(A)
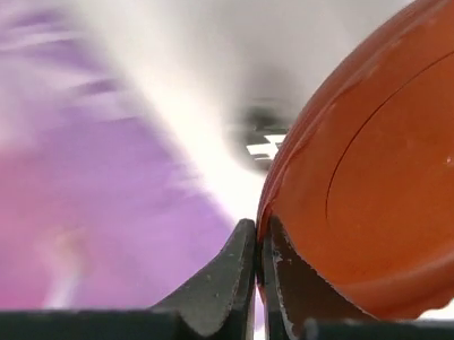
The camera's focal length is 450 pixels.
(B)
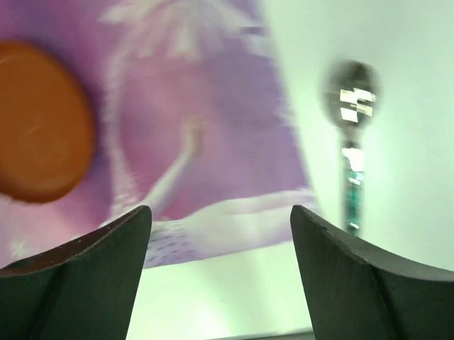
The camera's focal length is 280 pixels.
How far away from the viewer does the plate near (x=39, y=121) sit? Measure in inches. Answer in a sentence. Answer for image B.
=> The depth is 12.1 inches.
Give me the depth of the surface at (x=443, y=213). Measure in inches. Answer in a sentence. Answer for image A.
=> It's roughly 7.1 inches from the lens.
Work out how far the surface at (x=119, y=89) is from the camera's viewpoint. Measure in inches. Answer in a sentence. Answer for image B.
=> The camera is 11.2 inches from the surface at (x=119, y=89).
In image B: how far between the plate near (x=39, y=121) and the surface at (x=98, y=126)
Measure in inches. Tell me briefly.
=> Somewhere around 2.8 inches.
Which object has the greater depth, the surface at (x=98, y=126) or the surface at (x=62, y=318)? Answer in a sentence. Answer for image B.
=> The surface at (x=98, y=126) is further away.
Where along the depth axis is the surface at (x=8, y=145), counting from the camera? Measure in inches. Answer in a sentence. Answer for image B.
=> The depth is 12.7 inches.
